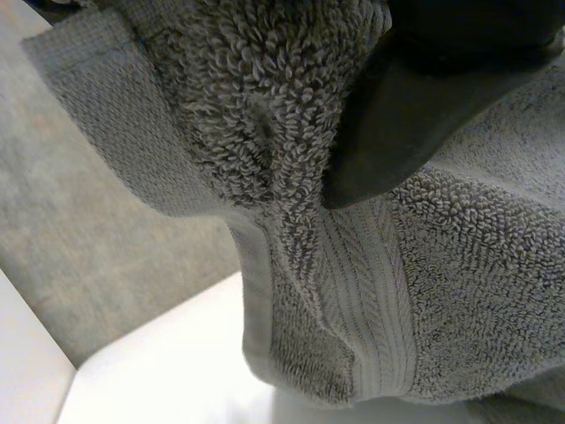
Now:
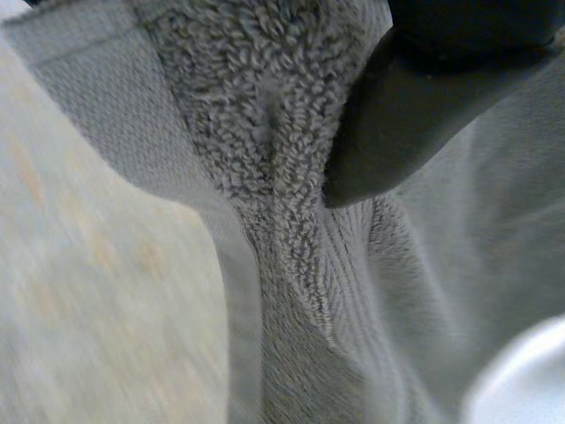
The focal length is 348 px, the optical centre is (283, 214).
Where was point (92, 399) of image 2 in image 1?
[89, 204]
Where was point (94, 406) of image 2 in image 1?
[92, 209]
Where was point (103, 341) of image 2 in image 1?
[94, 163]
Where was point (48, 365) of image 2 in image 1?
[52, 176]
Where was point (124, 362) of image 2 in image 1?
[111, 180]
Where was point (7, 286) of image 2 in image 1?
[7, 111]
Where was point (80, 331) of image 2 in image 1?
[74, 154]
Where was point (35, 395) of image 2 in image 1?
[46, 197]
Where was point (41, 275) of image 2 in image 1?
[34, 104]
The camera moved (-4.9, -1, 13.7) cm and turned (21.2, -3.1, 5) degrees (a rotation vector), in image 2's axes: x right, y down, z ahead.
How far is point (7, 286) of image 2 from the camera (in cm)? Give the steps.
Match in image 1: (7, 111)
Lens distortion: small
Corrected for the turn = (7, 111) rotated by (-21.2, 3.1, -5) degrees = (41, 266)
Shift in x = 41 − 7 = 34 px
Pixels from centre = 41 − 283 = -242 px
Depth = (focal length × move right − pixels from centre × move ahead) ÷ shift = (348 × (-4.9) − (-242) × 13.7) ÷ 34 = (-1705.2 − (-3315.4)) ÷ 34 = 1610.2 ÷ 34 = 47.4 cm
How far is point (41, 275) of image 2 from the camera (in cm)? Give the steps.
Match in image 1: (34, 104)
Lens distortion: small
Corrected for the turn = (34, 104) rotated by (-21.2, 3.1, -5) degrees = (67, 257)
Shift in x = 67 − 41 = 26 px
Pixels from centre = 67 − 283 = -216 px
Depth = (focal length × move right − pixels from centre × move ahead) ÷ shift = (348 × (-4.9) − (-216) × 13.7) ÷ 26 = (-1705.2 − (-2959.2)) ÷ 26 = 1254 ÷ 26 = 48.2 cm
